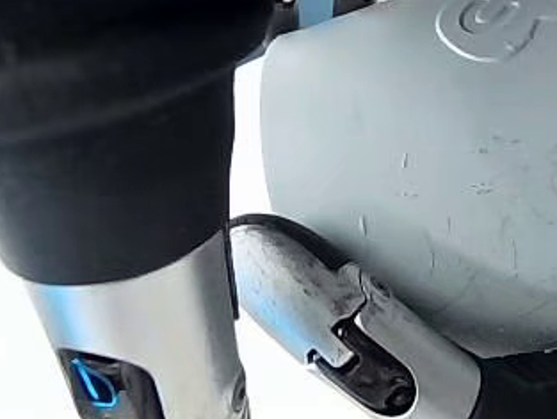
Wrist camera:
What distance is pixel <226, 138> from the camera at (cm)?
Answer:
6.5 centimetres.
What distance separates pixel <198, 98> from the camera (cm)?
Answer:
5.7 centimetres.
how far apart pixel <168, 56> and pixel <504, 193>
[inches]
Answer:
2.7 inches.
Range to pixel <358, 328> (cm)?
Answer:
9.5 centimetres.
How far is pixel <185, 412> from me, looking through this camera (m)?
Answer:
0.078 metres.
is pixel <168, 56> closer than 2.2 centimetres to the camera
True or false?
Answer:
False.
